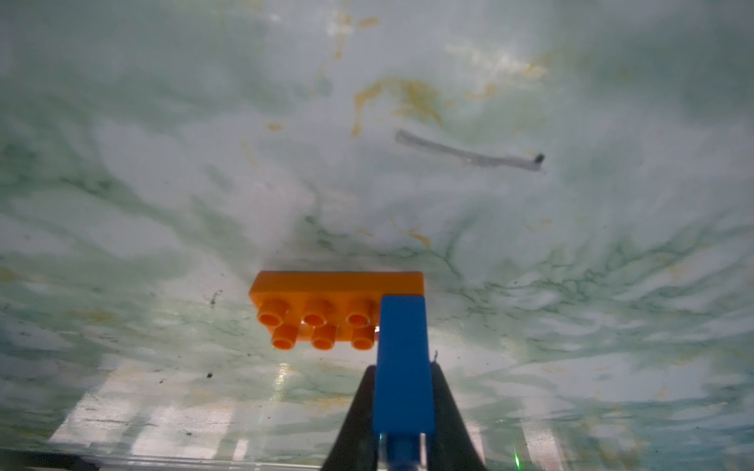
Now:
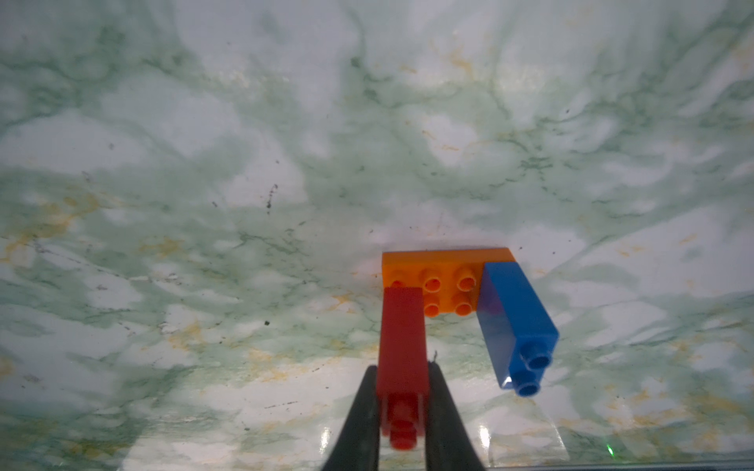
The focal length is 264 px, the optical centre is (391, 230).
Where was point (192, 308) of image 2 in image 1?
[130, 357]
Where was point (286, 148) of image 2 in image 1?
[232, 267]
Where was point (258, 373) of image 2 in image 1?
[200, 403]
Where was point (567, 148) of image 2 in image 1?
[511, 305]
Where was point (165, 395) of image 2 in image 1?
[102, 408]
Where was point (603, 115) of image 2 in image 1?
[547, 290]
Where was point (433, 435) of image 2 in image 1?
on the gripper
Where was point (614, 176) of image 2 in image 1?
[549, 327]
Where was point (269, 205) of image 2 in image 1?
[213, 302]
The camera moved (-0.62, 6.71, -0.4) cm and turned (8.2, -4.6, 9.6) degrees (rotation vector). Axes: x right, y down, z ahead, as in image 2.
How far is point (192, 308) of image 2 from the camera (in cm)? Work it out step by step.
Match in image 1: (130, 357)
Lens distortion: small, but non-square pixels can throw off triangulation
Estimated depth ≈ 14.6 cm
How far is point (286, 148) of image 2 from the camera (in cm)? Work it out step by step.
Match in image 1: (232, 267)
Lens distortion: small
With the camera's turn undone = (232, 267) rotated by (-8.2, 4.6, -9.6) degrees = (266, 328)
Disparity in y = 328 - 148 = 180 px
Pixels from centre = 328 - 230 = 98 px
Depth = (focal length * move down - pixels from centre * move ahead) / disparity = (264 * 6.71 - 98 * (-0.4)) / 180 = (1771.44 - (-39.2)) / 180 = 1810.64 / 180 = 10.1 cm
